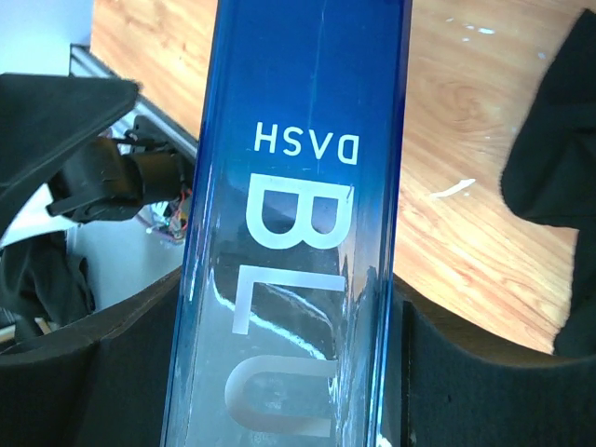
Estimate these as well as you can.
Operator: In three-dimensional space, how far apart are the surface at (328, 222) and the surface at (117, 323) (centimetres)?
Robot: The distance is about 5.6 cm.
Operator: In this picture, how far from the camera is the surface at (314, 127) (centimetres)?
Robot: Maybe 11.0 cm.
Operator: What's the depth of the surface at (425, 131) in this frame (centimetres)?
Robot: 29.8 cm or so.
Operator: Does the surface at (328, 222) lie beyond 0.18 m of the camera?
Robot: No
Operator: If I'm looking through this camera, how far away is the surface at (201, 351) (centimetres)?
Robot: Depth: 10.1 cm.
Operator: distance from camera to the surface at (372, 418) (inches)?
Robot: Depth: 4.0 in.
